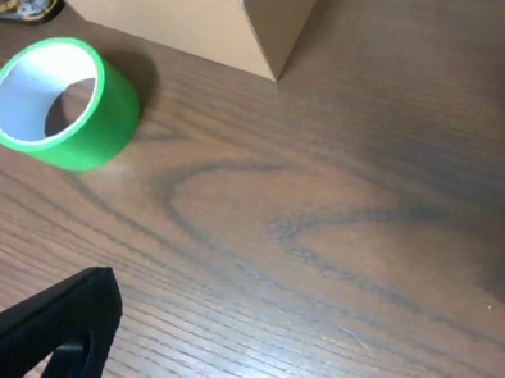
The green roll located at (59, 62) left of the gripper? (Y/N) Y
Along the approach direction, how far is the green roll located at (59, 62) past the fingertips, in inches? 9.5 inches
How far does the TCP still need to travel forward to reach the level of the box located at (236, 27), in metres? 0.196 metres
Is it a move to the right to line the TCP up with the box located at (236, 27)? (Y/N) N
